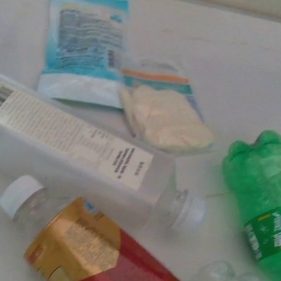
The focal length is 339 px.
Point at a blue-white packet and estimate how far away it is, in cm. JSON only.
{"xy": [86, 45], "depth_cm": 34.4}
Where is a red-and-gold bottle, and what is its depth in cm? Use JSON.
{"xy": [102, 278], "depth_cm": 19.5}
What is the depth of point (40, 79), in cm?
31.6
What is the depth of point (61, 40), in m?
0.345
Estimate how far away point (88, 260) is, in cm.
19.8
